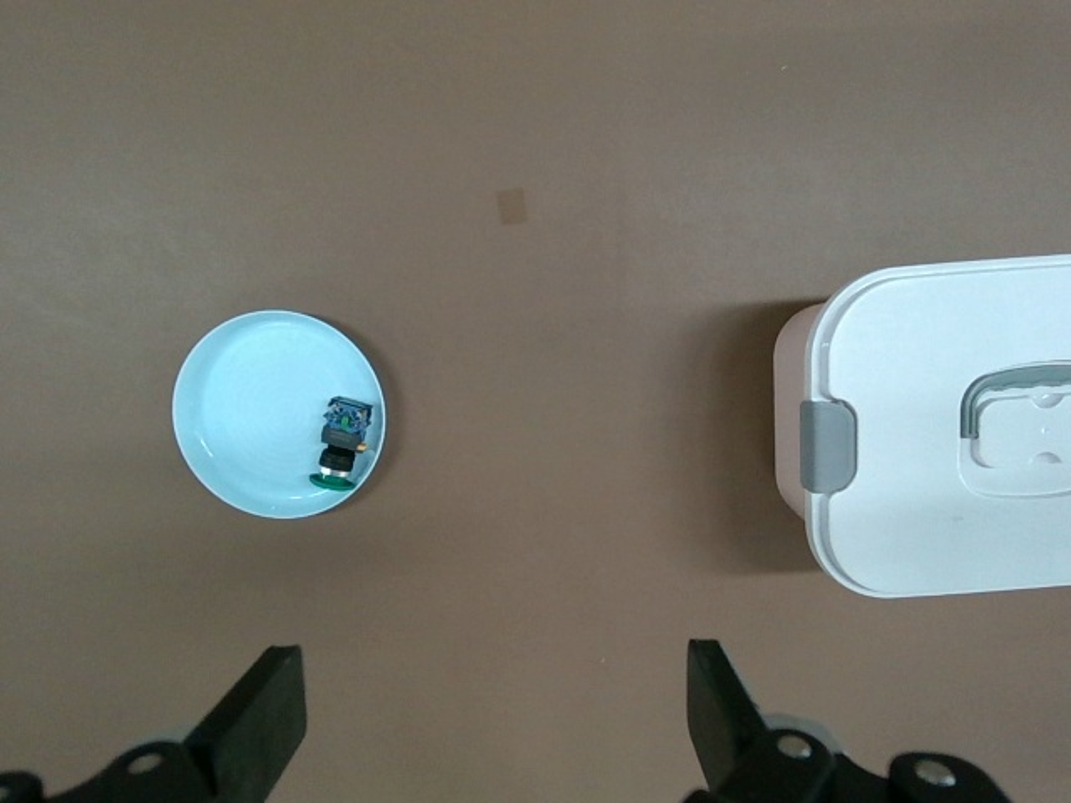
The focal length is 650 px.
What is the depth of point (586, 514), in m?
0.609
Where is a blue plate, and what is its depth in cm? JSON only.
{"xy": [258, 380], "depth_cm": 57.9}
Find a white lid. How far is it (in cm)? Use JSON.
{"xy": [939, 360], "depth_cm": 44.4}
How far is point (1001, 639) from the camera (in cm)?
64.0
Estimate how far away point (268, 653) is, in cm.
14.6
